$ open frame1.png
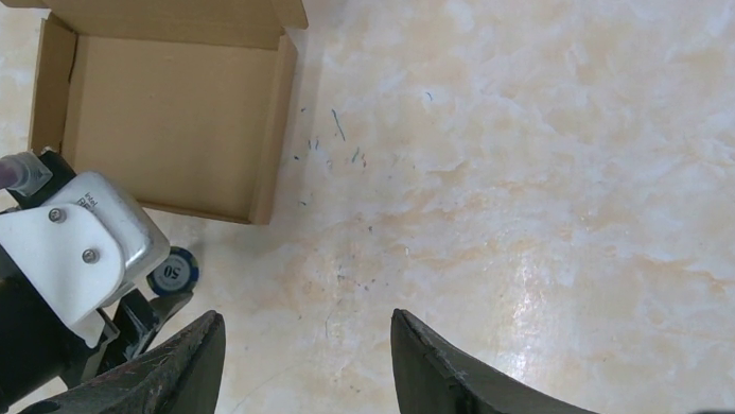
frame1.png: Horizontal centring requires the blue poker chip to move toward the right.
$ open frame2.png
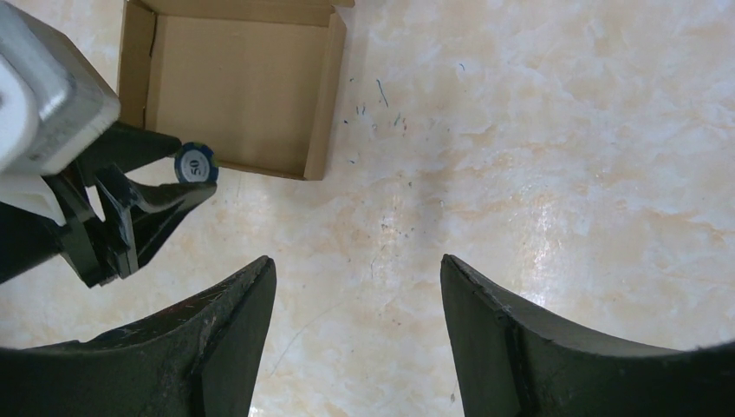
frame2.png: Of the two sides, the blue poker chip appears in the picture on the left.
